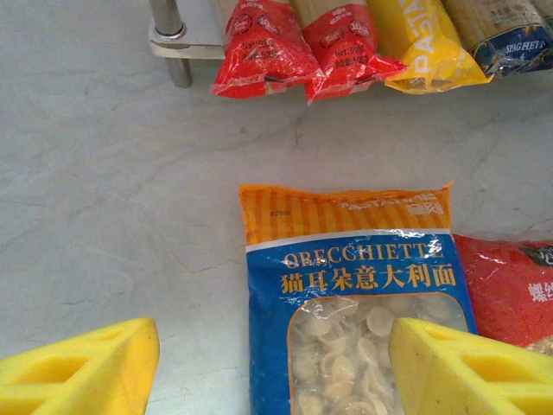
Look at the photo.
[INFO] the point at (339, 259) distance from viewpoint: 9.7 in
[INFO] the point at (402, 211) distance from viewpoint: 10.5 in
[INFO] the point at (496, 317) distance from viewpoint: 9.8 in
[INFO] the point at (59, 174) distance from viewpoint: 12.8 in
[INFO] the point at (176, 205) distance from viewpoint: 12.4 in
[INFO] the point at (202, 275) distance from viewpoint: 11.4 in
